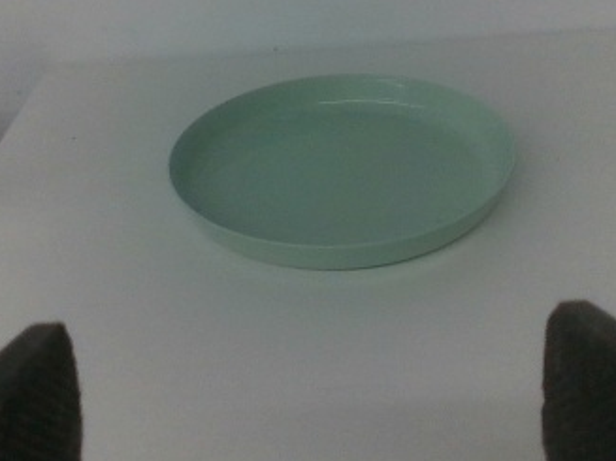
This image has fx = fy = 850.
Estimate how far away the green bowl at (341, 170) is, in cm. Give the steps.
Actual size ≈ 18.5 cm
Opposite edges: (170, 172), (511, 172)
Size in pixels = 511 − 170 = 341 px
Distance from the camera = focal length × actual size ÷ size in pixels = 850 × 18.5 ÷ 341 = 46.1 cm
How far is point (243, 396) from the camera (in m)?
0.339
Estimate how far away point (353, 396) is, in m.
0.334
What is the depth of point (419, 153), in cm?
49.3
